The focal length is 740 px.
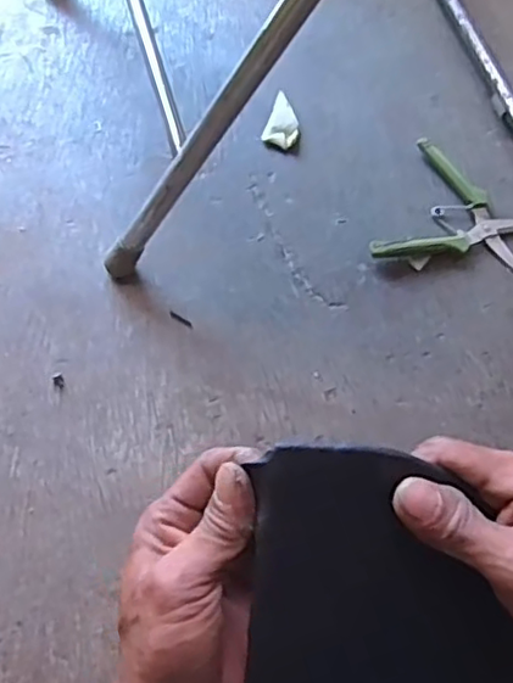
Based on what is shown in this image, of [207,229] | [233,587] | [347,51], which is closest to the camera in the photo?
[233,587]

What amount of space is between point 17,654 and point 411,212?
543mm

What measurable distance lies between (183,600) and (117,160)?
0.57 metres

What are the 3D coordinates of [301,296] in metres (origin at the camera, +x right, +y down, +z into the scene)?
(0.044, -0.045, 0.717)

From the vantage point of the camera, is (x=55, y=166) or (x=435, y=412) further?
(x=55, y=166)

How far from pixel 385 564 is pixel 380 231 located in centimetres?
46.5

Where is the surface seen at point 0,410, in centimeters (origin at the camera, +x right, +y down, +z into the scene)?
(-23.3, 6.2, 67.0)

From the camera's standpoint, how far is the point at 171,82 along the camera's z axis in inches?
32.56

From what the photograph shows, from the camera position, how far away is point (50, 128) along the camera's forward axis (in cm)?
79.7

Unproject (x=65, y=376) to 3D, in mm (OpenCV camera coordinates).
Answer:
(-178, 32, 684)

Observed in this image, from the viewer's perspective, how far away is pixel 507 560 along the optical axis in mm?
314

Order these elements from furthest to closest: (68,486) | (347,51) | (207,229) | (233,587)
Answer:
1. (347,51)
2. (207,229)
3. (68,486)
4. (233,587)

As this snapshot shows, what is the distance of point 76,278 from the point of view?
72.5 cm

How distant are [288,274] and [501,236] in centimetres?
21.9

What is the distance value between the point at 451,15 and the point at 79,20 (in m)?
0.44

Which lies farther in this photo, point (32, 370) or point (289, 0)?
point (32, 370)

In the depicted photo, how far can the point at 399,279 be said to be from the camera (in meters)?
0.72

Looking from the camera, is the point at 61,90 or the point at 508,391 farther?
the point at 61,90

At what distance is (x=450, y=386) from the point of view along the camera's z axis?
68.5 cm

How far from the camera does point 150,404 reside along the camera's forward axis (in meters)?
0.68

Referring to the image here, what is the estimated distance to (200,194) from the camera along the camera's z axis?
2.502 ft

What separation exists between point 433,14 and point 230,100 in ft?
1.48

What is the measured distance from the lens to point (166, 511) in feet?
1.17
